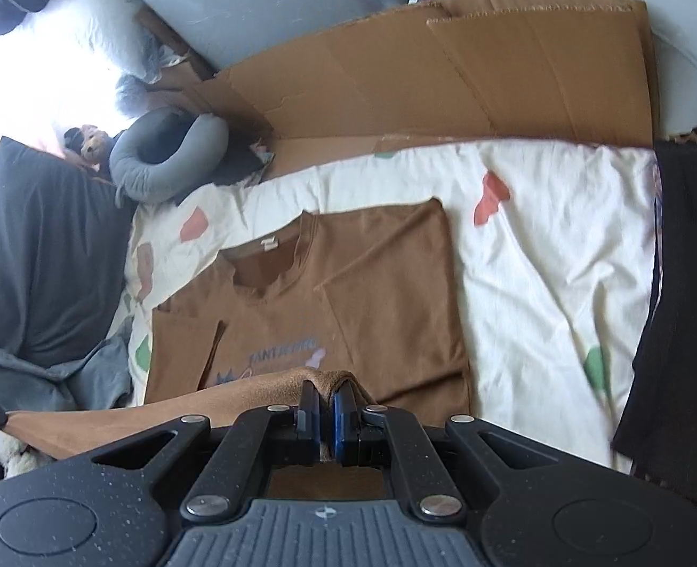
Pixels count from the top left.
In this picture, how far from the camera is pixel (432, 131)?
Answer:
57.5 cm
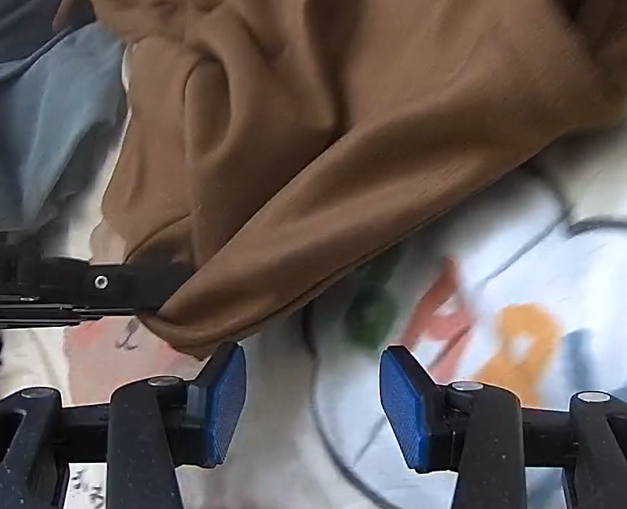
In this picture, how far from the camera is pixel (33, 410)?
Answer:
8.1 cm
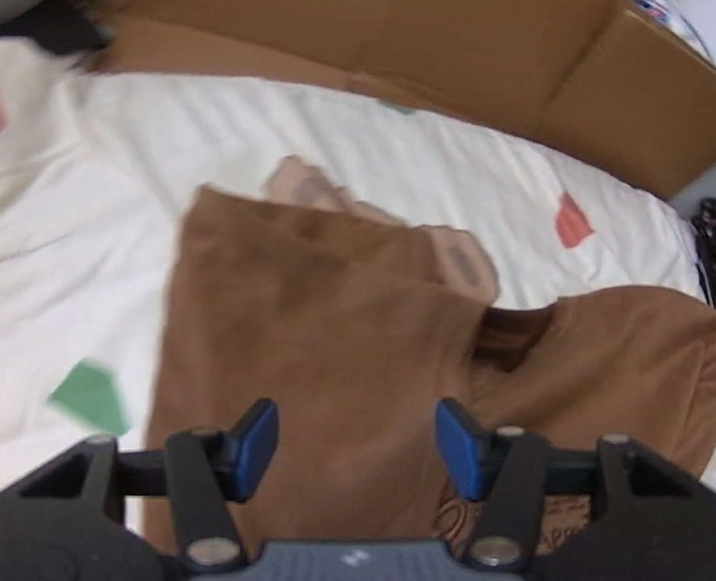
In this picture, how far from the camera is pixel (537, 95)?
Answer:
43.3 cm
